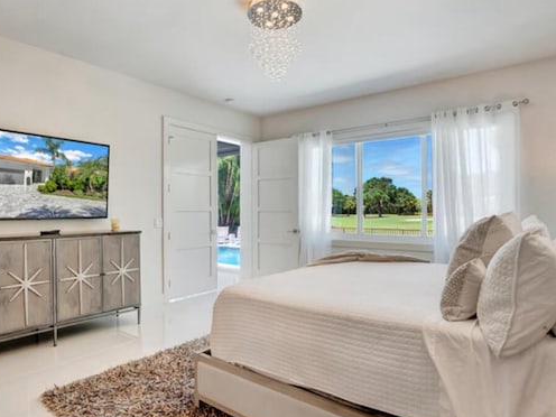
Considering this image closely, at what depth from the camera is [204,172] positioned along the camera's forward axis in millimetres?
4988

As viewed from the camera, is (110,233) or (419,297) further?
(110,233)

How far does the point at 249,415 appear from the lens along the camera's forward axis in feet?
6.08

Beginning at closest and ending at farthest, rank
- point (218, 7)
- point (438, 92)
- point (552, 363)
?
point (552, 363) < point (218, 7) < point (438, 92)

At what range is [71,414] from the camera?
6.50 feet

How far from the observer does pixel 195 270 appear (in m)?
4.86

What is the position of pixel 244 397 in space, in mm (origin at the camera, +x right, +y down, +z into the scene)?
(-168, 939, 1867)

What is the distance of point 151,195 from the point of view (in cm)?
427

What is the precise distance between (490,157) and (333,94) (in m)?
1.92

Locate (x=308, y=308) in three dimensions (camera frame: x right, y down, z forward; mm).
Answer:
(140, 467, 1764)

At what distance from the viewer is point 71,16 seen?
2.70 meters

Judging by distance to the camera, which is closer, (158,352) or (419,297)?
(419,297)

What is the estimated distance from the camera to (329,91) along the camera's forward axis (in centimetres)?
466

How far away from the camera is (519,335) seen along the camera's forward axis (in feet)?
4.38

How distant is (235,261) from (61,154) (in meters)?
5.23

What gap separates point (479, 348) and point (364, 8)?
2.38m

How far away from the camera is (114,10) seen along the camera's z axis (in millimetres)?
2636

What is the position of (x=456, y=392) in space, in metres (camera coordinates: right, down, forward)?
(0.62, 0.65, 1.37)

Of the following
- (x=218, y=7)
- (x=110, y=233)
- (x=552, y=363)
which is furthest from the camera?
(x=110, y=233)

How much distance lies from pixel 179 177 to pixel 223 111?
1266mm

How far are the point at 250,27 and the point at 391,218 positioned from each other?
293 centimetres

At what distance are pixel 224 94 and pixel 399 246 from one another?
2879 millimetres
